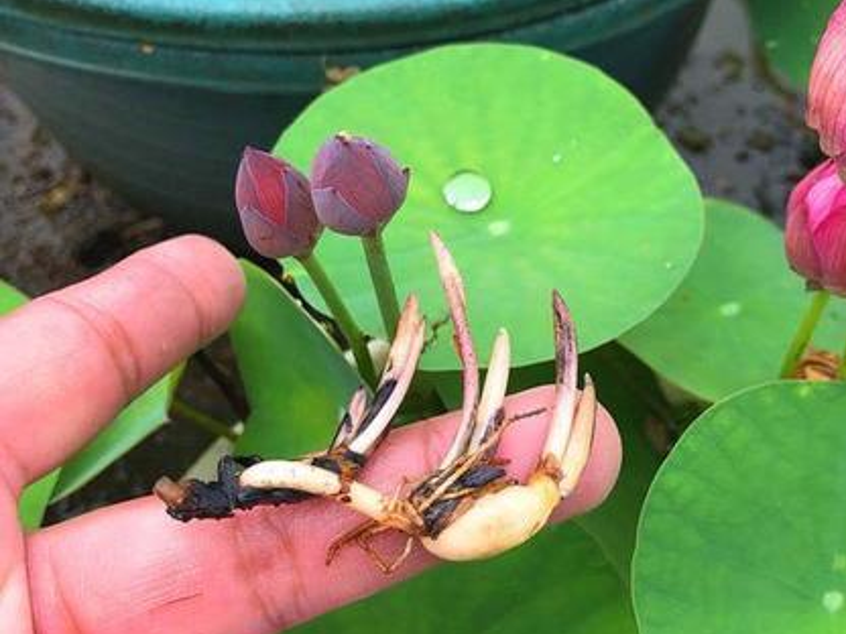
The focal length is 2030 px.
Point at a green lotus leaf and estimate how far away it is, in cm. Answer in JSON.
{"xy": [533, 204], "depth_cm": 34.3}
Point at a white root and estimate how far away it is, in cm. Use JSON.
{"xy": [546, 480], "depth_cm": 27.1}
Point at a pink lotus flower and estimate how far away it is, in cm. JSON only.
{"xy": [832, 232], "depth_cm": 30.3}
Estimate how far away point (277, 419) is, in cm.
34.4
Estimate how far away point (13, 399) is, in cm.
30.2
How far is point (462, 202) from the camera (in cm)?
34.4
